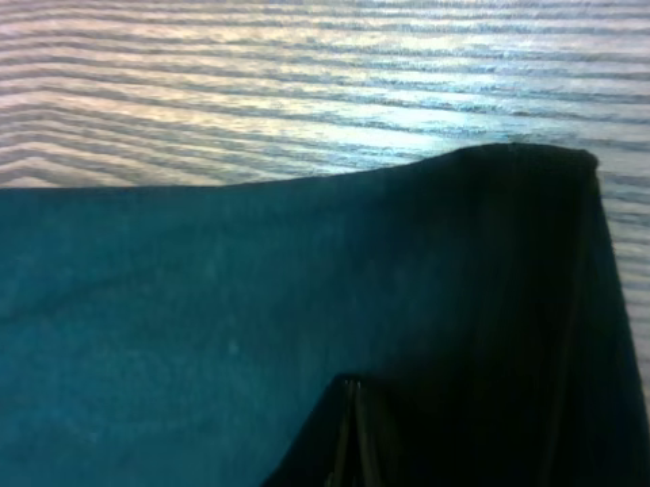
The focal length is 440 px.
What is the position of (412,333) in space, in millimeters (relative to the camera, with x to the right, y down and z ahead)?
(20, 20, 98)

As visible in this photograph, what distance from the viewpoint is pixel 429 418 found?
97 millimetres

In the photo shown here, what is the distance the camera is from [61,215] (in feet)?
0.403

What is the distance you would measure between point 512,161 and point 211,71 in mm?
76

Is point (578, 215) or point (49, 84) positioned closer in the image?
point (578, 215)

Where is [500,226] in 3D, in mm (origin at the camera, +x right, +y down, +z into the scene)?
(38, -4, 92)

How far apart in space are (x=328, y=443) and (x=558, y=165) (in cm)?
7.1

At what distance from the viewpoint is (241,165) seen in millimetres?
110

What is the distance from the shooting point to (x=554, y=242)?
89 mm

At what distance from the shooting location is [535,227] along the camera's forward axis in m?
0.090

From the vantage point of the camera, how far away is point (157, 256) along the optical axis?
4.50 inches

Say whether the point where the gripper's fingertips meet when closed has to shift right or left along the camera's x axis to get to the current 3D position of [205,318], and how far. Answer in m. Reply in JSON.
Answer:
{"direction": "left", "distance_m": 0.035}

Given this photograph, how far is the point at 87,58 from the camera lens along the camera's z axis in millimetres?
123

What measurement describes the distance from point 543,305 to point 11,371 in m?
0.139

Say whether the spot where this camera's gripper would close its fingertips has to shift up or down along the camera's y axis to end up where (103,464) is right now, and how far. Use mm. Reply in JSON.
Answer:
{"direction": "down", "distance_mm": 24}

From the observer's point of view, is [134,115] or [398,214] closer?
[398,214]

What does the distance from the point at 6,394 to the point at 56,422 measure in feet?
0.057

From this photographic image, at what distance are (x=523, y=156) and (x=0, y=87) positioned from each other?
0.470 feet

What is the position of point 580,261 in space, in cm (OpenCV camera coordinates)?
(5.3, 0.4, 8.7)

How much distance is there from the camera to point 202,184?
0.369 ft

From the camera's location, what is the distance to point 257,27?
0.357 ft

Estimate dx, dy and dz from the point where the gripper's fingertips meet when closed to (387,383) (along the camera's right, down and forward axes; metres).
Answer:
(0.009, -0.003, 0.004)

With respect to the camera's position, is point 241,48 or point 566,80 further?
point 241,48

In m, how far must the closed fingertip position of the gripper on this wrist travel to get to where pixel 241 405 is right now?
0.030
